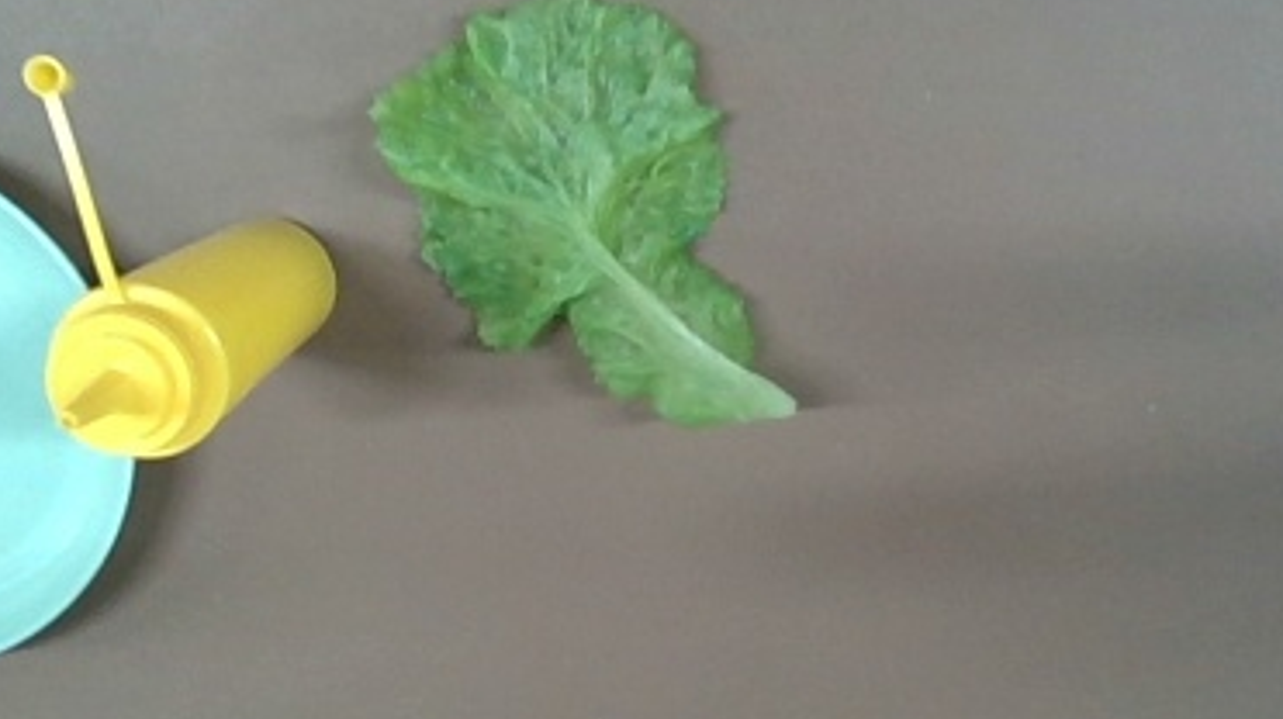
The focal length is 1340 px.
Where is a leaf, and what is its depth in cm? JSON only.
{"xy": [555, 143], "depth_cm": 45.7}
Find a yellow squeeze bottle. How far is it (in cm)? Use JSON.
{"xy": [164, 350], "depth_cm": 33.9}
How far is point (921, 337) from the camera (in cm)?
49.1
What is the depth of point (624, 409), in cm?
49.8
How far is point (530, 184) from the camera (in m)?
0.456
